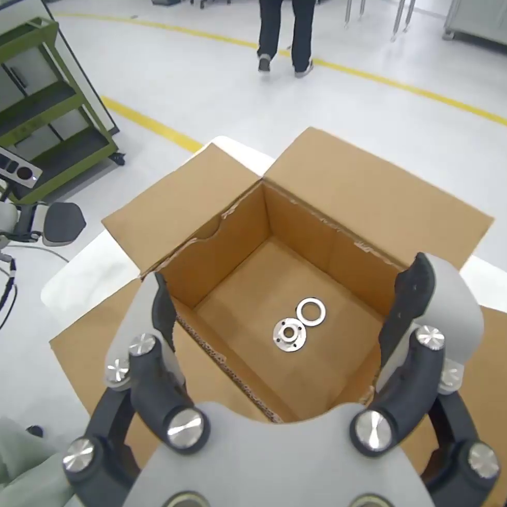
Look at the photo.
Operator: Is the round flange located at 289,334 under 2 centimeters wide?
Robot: no
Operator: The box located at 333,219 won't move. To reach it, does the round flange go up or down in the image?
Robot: up
